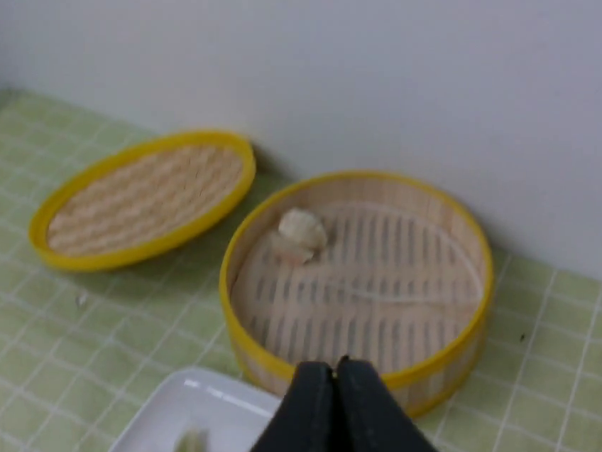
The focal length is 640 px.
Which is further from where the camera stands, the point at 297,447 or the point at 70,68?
the point at 70,68

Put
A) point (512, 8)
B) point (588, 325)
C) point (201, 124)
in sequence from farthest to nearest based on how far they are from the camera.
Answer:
point (201, 124)
point (588, 325)
point (512, 8)

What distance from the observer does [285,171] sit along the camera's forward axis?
0.811 meters

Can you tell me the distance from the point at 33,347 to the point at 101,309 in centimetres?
8.2

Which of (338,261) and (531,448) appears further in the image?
(338,261)

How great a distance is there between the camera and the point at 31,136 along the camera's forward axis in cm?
105.0

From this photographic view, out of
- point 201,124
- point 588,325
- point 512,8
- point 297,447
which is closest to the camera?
point 297,447

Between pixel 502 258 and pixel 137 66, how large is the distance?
0.505m

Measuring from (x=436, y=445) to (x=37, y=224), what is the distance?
54.1 centimetres

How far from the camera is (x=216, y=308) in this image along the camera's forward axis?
73.3 centimetres

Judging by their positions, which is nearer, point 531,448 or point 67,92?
point 531,448

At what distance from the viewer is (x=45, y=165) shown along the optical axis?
3.244ft

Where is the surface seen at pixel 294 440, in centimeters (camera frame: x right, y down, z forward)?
(-0.1, 2.9, 8.6)

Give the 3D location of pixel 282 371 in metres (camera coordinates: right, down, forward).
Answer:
(-0.016, 0.129, 0.570)

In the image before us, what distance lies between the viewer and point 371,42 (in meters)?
0.612

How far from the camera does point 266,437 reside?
0.087m

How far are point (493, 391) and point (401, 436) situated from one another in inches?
21.78

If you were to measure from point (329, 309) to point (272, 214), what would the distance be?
126 millimetres

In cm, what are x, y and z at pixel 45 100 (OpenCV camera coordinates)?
(-42.7, -20.9, 109.5)

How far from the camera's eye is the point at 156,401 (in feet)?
2.055

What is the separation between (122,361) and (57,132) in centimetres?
50.3

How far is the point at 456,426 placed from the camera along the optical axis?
22.71 inches

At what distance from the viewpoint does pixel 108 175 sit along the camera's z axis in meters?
0.883
